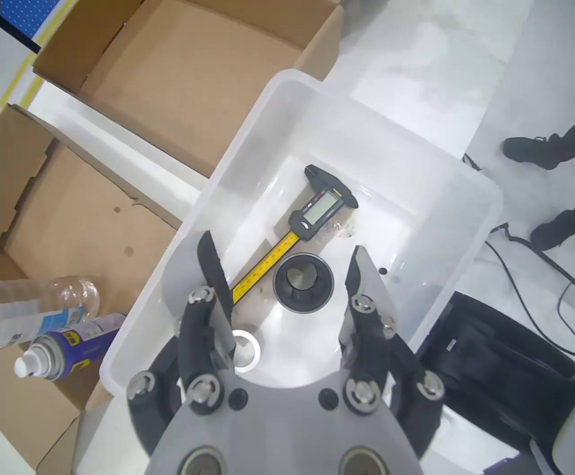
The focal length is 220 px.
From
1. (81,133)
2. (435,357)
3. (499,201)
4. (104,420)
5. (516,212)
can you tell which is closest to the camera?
(499,201)

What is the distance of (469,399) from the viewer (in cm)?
58.9

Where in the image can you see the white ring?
[248, 348]

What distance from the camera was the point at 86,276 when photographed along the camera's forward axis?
0.273m

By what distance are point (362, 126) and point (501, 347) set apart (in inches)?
32.76

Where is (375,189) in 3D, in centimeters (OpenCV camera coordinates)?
(10.8, -6.6, 24.7)

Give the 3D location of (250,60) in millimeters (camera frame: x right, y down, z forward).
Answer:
(-41, -239, 266)

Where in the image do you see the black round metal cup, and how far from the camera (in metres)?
[303,282], 0.247 metres

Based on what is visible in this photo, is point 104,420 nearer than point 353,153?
No

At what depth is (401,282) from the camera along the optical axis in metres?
0.229

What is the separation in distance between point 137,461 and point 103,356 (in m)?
0.177

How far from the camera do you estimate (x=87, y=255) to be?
10.80 inches

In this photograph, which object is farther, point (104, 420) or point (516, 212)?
point (516, 212)

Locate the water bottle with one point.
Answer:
(41, 299)

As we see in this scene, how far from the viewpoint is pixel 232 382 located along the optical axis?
64 millimetres

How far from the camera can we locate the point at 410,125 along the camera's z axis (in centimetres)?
24.6

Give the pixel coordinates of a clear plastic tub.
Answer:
(492, 198)

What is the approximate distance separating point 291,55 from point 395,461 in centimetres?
36.4

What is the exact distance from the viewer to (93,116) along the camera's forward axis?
0.284 metres

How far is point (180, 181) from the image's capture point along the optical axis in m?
0.269

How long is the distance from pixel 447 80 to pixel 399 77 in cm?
5.9
